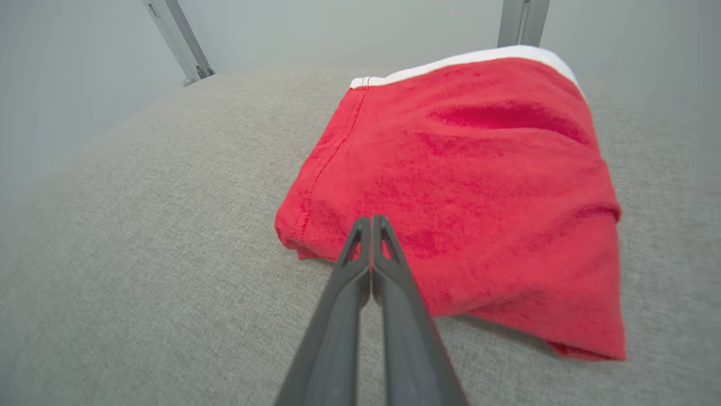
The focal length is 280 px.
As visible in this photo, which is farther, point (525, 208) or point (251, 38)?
point (251, 38)

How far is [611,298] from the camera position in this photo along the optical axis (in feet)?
0.320

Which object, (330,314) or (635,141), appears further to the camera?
(635,141)

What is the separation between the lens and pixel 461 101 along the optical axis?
150 mm

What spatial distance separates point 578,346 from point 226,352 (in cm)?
15.7

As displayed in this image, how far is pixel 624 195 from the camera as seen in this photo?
0.519 feet

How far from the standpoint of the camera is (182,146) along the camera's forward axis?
0.970 ft

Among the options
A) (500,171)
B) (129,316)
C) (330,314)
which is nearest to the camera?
(330,314)

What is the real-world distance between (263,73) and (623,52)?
60.5 centimetres

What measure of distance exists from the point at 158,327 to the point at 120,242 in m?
0.097

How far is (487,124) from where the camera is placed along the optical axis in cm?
14.5

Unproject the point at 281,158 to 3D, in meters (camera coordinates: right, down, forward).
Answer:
(-0.068, -0.037, 0.243)

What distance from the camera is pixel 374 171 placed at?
5.70 inches

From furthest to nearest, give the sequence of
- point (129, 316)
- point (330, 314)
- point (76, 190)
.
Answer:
1. point (76, 190)
2. point (129, 316)
3. point (330, 314)

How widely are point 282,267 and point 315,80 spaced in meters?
0.280

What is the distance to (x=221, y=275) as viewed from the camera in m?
0.173

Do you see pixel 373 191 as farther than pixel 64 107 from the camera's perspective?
No

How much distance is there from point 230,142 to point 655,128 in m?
0.360

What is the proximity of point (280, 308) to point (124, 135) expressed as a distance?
38.3 cm

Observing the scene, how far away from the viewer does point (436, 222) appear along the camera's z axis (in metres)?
0.125

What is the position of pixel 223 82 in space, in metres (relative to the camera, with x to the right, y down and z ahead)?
(-0.218, -0.191, 0.440)

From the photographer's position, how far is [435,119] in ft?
0.497

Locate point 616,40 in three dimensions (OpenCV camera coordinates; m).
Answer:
(0.434, -0.273, 0.450)
